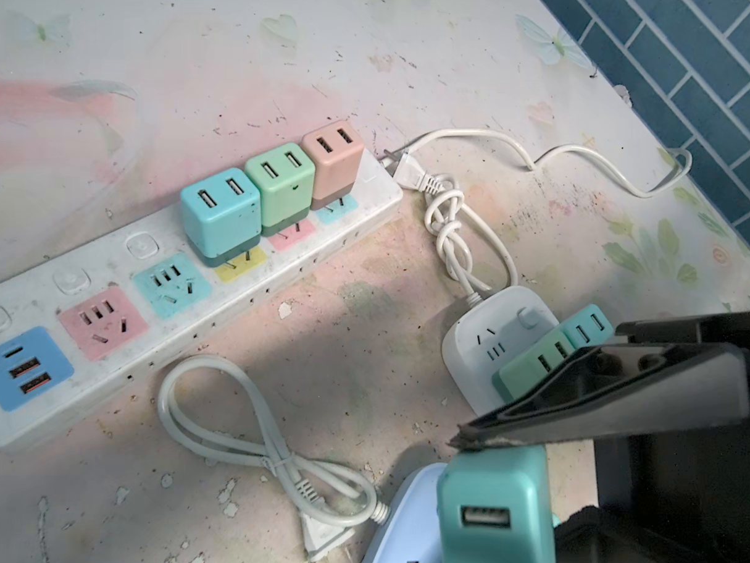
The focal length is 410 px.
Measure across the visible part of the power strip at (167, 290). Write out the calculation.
Real span ≈ 8.2 cm
Opposite edges: (136, 221), (190, 339)
Apparent span = sqrt((190 - 136)^2 + (339 - 221)^2) = 130 px
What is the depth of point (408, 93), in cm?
43.4
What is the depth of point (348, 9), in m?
0.449
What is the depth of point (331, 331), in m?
0.313
